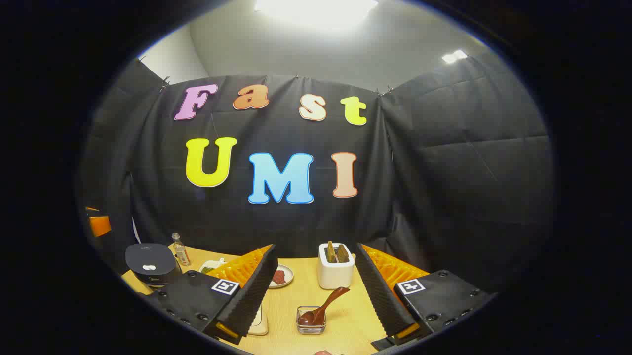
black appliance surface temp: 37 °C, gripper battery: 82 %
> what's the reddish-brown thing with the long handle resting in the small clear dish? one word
Spoon
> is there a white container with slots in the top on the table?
Yes, there's one.
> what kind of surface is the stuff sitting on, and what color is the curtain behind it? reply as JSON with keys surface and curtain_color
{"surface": "light wood-look table", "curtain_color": "black"}
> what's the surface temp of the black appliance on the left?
The black appliance's surface is at 37 °C.
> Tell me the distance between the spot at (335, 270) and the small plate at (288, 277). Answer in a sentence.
The direct distance between the spot at (335, 270) and the small plate at (288, 277) works out to 23.7 cm.
